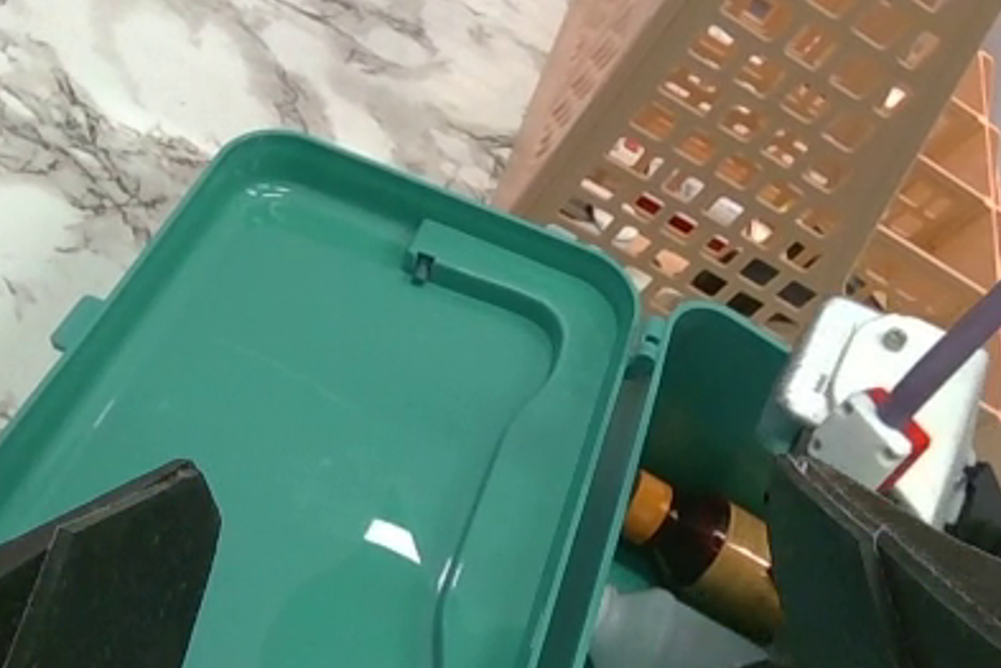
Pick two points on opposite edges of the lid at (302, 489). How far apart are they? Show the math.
Actual size ≈ 15.7 cm
Endpoints: (42, 388), (557, 588)
Size in the image = sqrt((557 - 42)^2 + (588 - 388)^2) = 552 px
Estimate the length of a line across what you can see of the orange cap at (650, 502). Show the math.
Actual size ≈ 2.9 cm
Endpoints: (637, 544), (658, 478)
Size in the image = sqrt((658 - 637)^2 + (544 - 478)^2) = 69 px
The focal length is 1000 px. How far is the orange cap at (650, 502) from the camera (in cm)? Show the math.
Depth = focal length * actual size / size in the image = 1000 * 2.9 / 69 = 42.0 cm
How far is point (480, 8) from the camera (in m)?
0.590
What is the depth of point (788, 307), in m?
0.454
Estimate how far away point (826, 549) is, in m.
0.123
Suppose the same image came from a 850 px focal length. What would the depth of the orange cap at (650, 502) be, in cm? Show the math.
Depth = focal length * actual size / size in the image = 850 * 2.9 / 69 = 35.7 cm
